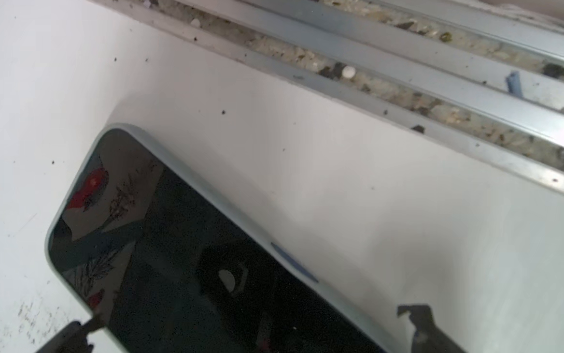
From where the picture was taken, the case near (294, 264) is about 12.3 cm away.
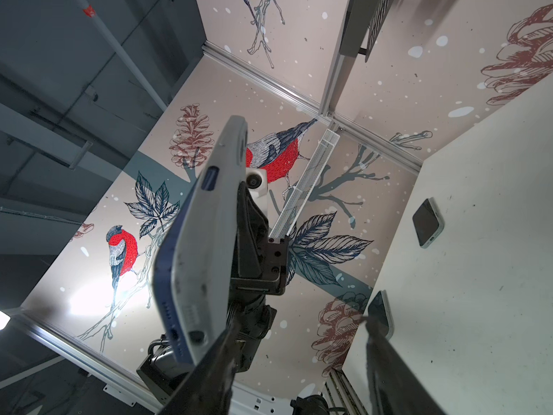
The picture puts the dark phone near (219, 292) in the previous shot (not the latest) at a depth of 12.7 cm.
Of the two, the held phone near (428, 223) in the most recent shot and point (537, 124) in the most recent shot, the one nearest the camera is point (537, 124) in the most recent shot.
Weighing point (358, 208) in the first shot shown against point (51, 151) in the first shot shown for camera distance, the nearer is point (358, 208) in the first shot shown.
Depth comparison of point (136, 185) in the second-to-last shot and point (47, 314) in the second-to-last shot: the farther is point (47, 314) in the second-to-last shot.
